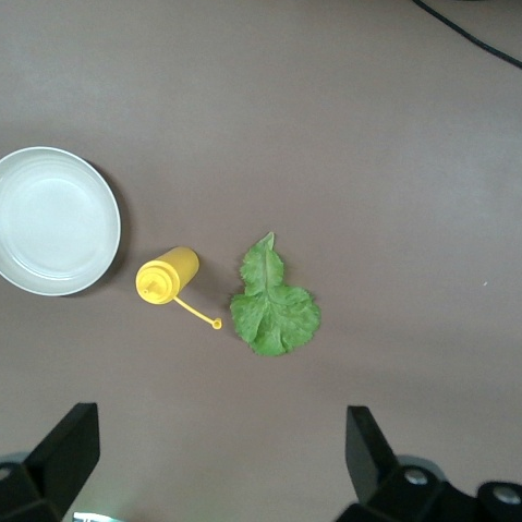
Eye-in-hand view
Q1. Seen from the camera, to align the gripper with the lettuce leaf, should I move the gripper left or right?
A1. right

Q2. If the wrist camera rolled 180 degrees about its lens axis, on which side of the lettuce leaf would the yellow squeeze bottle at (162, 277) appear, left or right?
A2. right

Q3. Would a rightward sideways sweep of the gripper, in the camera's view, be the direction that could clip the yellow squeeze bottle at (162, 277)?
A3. no

